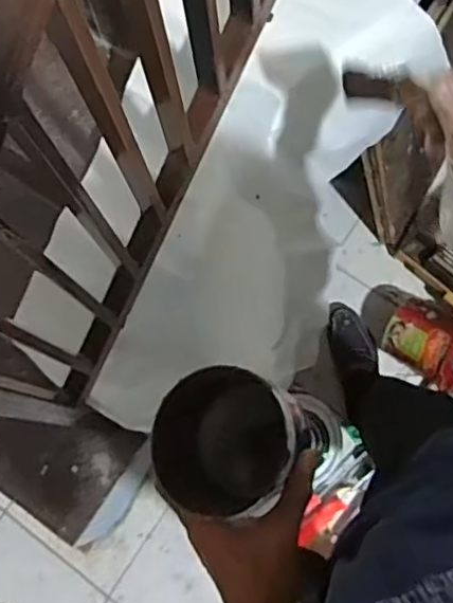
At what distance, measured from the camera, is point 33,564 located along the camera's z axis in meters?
1.48

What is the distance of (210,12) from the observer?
62.9cm

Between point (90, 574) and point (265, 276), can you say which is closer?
point (265, 276)

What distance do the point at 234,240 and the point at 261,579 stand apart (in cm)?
54.0

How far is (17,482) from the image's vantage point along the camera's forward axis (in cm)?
131.7

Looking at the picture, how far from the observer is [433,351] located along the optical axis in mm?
1352

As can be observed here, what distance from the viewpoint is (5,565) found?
1.49 m

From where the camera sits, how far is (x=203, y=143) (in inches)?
32.06

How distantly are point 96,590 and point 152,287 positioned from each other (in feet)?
2.59

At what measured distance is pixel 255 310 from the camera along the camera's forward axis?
1.04 meters

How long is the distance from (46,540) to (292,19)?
1.21 m

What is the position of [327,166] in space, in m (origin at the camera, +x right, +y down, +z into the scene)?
(0.259, -0.346, 1.561)

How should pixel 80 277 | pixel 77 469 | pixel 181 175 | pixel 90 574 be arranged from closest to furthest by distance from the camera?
pixel 181 175
pixel 80 277
pixel 77 469
pixel 90 574

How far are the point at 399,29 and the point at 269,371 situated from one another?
0.60m

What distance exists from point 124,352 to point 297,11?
61.5cm

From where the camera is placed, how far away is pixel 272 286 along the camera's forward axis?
1008 millimetres

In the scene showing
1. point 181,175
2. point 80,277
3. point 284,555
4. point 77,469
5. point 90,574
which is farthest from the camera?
point 90,574

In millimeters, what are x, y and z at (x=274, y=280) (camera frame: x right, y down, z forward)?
(78, -35, 1001)

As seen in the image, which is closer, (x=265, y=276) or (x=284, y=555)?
(x=284, y=555)

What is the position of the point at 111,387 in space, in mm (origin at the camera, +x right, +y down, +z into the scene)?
(-195, 144, 1117)

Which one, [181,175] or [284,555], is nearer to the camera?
[284,555]

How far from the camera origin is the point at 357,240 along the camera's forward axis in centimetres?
159.9

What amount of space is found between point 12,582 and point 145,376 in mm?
693
